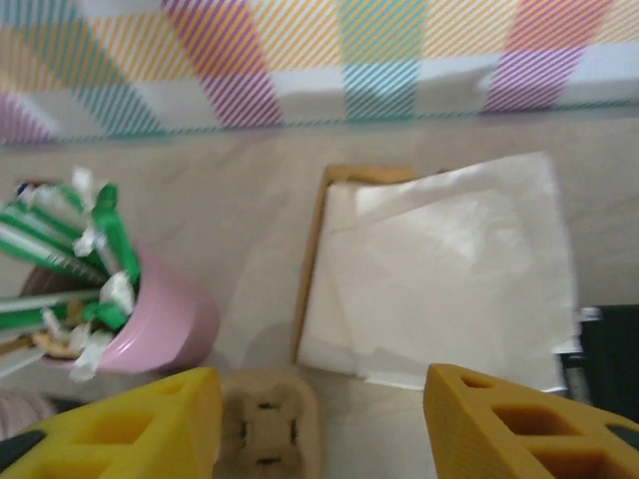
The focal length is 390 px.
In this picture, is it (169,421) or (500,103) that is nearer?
(169,421)

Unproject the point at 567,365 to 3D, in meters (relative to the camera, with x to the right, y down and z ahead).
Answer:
(0.218, 0.108, 0.335)

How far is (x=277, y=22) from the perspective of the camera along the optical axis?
1.318ft

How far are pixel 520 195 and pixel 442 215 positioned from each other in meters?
0.07

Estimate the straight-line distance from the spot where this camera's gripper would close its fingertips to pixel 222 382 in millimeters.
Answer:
275

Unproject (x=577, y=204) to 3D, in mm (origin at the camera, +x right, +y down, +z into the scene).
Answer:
(292, -41, 433)

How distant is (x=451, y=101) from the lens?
19.49 inches

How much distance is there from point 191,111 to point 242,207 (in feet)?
0.52

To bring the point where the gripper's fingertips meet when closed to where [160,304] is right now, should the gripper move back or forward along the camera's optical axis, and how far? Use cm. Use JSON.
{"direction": "forward", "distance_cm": 21.8}

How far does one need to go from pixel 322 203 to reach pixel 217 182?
0.522 ft

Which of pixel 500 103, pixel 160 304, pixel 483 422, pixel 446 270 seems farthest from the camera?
pixel 500 103

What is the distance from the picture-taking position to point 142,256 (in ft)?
0.99

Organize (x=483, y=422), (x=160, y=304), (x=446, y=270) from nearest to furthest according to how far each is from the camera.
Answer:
(x=483, y=422) < (x=160, y=304) < (x=446, y=270)

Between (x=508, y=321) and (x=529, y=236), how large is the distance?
79mm

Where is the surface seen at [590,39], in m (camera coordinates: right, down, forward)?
(0.291, -0.213, 0.411)

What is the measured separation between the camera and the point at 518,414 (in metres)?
0.07

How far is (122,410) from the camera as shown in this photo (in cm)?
7.0

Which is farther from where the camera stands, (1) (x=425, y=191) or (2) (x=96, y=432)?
(1) (x=425, y=191)

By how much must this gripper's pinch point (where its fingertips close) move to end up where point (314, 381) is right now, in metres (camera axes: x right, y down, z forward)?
(-0.002, 0.108, 0.305)

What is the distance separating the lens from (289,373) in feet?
1.09

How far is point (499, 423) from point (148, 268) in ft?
0.94

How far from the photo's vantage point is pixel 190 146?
535mm

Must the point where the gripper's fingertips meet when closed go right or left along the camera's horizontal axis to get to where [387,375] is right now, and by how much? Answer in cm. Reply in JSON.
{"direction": "right", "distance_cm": 6.2}

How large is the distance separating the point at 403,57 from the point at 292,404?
382 mm

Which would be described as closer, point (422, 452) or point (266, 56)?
point (422, 452)

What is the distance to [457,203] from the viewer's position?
15.47 inches

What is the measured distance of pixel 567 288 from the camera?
12.47 inches
